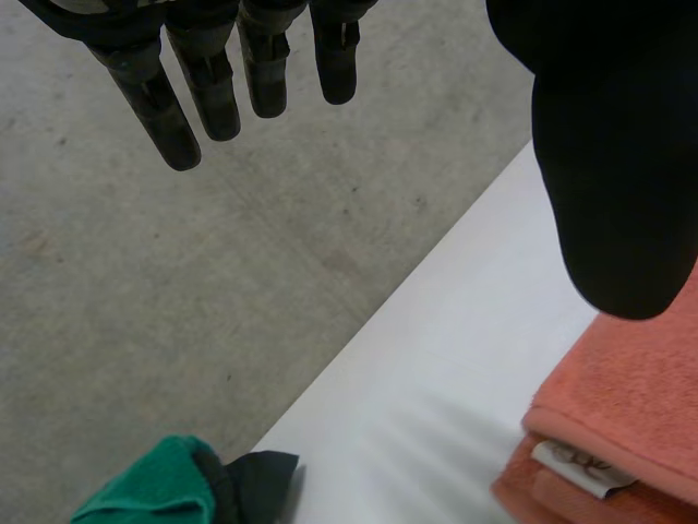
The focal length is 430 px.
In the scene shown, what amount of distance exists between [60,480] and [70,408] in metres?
0.093

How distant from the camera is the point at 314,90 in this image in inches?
27.12

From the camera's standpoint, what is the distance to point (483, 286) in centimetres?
48.6

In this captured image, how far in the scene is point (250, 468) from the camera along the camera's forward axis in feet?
1.367

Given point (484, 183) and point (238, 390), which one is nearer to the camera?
point (238, 390)

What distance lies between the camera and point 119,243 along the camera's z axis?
588 millimetres

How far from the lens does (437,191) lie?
756 mm

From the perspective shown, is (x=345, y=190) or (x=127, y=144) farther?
(x=345, y=190)

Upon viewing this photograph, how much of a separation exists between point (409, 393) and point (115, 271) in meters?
0.431

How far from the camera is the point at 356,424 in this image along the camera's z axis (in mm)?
458

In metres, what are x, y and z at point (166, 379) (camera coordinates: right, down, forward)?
(-0.259, 0.160, 0.601)

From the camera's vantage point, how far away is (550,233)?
0.471 metres

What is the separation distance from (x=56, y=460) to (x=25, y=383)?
10.8 centimetres

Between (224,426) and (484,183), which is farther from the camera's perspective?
(484,183)

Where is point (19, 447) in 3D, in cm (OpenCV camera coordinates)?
(-42.3, 23.1, 54.2)

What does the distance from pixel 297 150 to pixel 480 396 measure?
0.478 metres

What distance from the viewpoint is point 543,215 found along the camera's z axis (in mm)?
515

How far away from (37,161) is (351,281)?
467mm

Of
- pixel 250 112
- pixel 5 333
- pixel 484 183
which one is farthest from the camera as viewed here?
pixel 484 183

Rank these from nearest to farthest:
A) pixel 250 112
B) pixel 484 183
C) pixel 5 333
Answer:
pixel 5 333, pixel 250 112, pixel 484 183

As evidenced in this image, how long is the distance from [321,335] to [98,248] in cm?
34.0

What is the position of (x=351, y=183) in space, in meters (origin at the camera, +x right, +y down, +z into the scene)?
(0.003, -0.134, 0.704)

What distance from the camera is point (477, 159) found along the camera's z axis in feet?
2.578
